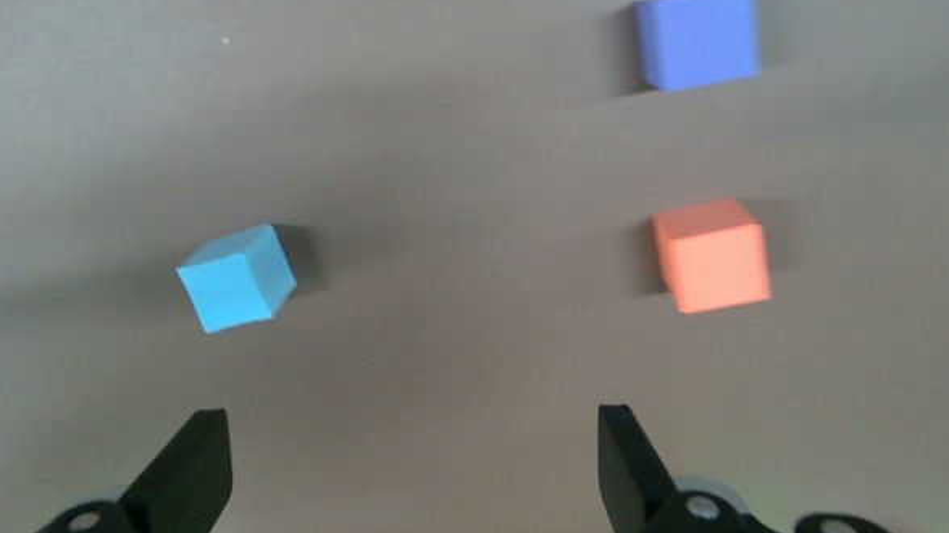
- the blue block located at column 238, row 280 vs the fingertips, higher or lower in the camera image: higher
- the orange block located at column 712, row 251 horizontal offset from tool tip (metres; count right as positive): 0.197
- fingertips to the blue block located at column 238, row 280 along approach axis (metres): 0.318
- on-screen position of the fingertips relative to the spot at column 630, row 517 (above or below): above
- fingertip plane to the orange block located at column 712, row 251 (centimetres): 27.9
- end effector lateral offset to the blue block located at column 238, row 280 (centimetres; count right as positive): -15.5
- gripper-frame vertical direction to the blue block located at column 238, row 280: down
